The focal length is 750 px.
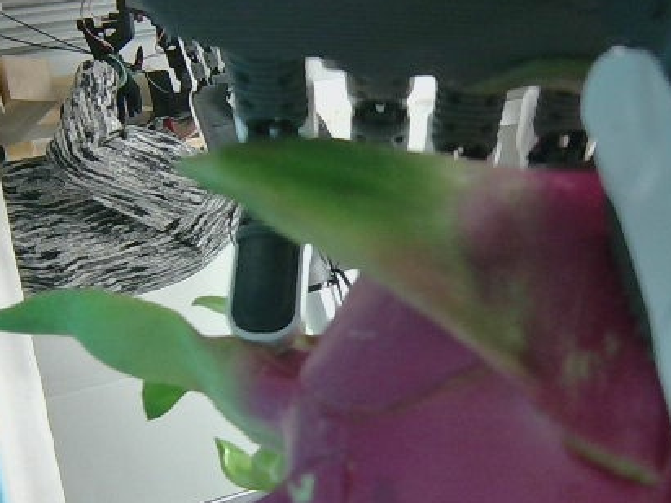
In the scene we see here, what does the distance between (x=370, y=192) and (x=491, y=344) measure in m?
0.026

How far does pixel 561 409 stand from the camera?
0.085 meters

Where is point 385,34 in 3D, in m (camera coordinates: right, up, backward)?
(0.006, 0.026, -0.091)

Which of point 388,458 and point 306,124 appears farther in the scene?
point 306,124

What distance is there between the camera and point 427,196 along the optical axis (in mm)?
97

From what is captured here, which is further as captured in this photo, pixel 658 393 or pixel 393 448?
pixel 393 448

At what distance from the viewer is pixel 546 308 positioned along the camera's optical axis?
88mm

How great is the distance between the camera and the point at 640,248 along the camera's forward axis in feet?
0.248

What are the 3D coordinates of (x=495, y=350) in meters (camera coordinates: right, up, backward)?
(0.019, -0.012, -0.088)

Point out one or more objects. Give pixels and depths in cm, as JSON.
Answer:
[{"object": "fruit", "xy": [508, 500], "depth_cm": 9.2}]

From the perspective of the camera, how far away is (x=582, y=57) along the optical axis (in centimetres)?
9.0

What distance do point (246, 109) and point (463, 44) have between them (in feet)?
0.143

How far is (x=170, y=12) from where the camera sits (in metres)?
0.092

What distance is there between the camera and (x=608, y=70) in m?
0.076

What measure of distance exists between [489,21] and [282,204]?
3.8cm

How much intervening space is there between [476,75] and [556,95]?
42 millimetres

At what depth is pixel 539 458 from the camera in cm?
9.1

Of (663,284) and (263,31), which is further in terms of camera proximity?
(263,31)
